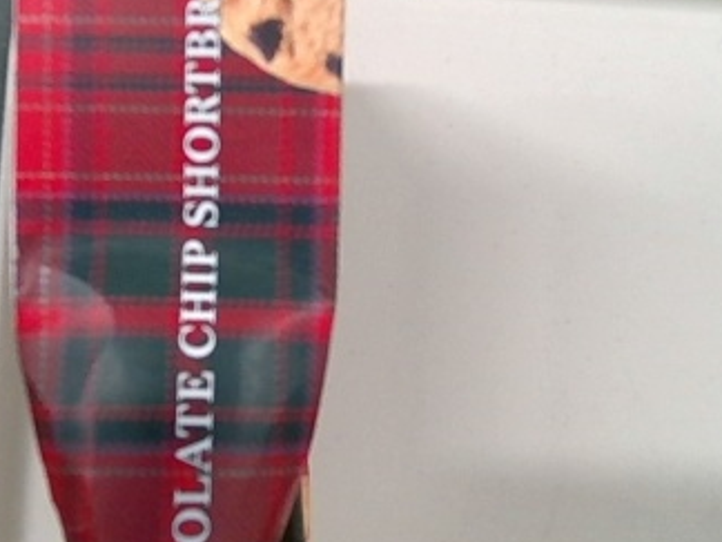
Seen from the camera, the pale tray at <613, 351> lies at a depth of 24cm.
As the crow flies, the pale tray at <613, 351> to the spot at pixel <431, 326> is 5cm.
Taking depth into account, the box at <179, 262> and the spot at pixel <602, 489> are 18cm apart.
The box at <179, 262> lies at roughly 9cm from the camera.
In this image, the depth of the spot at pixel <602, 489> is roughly 24cm.
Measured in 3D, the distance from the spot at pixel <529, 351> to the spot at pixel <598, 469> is 4cm.
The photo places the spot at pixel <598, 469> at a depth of 24cm.
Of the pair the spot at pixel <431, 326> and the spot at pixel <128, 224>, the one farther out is the spot at pixel <431, 326>.
